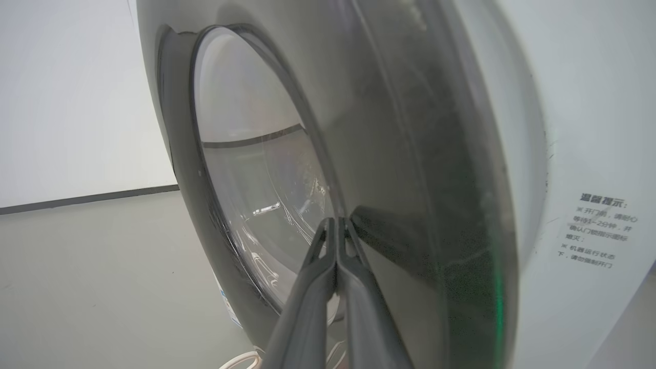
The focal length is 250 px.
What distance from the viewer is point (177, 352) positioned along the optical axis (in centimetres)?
58.1

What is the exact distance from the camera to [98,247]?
98.9 cm

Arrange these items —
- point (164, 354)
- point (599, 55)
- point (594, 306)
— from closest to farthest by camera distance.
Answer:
point (599, 55) → point (594, 306) → point (164, 354)

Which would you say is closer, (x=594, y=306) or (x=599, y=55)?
(x=599, y=55)

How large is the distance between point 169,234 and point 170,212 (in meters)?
0.22

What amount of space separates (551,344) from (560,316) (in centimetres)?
2.8

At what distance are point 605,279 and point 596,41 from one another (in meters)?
0.14

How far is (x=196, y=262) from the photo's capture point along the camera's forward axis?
0.88m

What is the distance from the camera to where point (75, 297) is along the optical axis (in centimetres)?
74.8

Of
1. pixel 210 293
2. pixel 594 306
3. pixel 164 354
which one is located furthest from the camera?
pixel 210 293

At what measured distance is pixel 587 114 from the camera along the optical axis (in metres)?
0.12

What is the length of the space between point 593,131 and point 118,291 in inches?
43.01

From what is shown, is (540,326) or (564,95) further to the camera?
(540,326)

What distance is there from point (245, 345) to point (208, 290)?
0.25m

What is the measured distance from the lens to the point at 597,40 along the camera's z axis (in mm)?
113

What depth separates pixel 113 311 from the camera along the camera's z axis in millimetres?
701

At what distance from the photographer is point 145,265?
0.88 m

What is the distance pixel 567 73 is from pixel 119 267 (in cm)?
119.9

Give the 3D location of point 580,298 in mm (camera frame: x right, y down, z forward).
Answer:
(165, 75, 154)

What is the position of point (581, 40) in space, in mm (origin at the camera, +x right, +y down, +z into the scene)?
(127, -70, 116)

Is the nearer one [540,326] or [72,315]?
[540,326]

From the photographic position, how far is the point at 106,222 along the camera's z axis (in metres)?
1.09

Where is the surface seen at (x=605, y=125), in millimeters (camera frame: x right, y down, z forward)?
(143, -29, 121)
